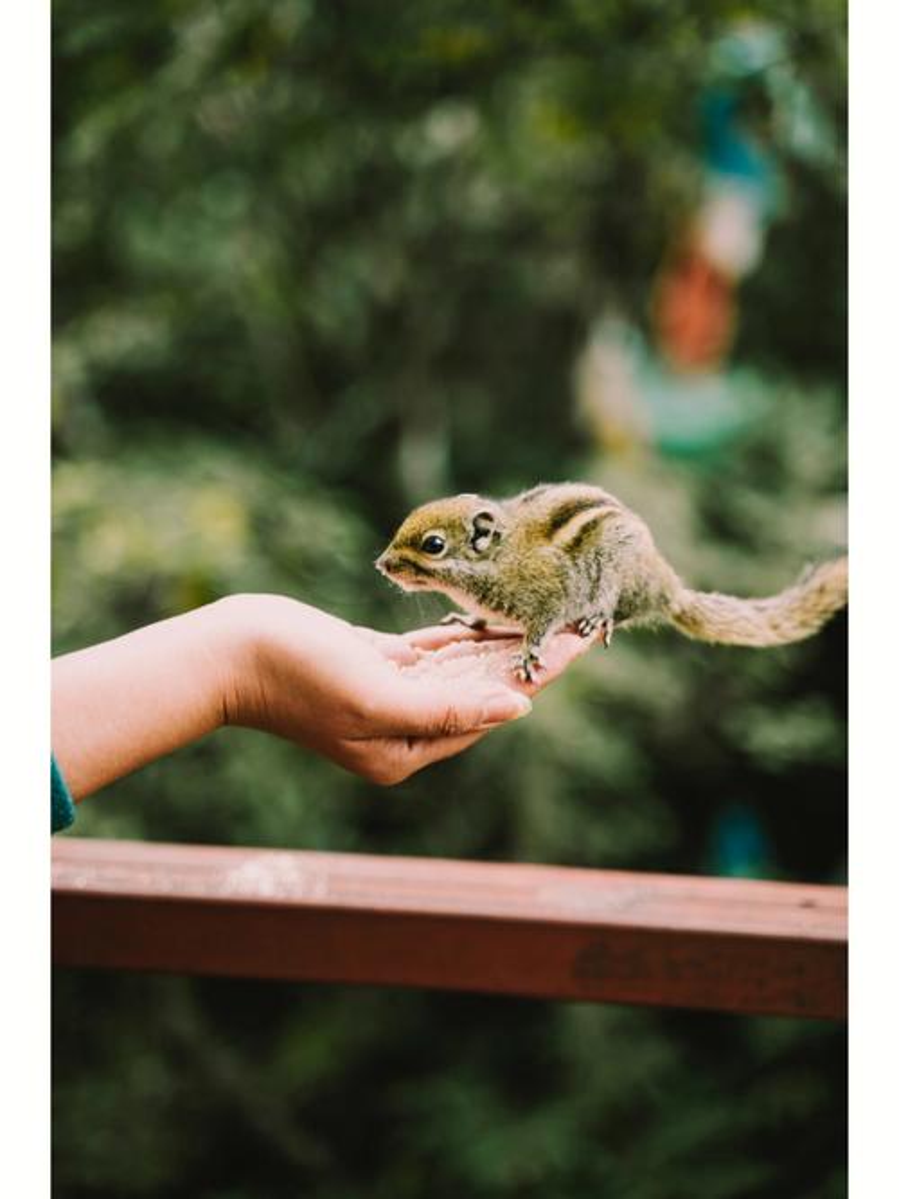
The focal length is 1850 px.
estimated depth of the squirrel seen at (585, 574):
73.8 cm
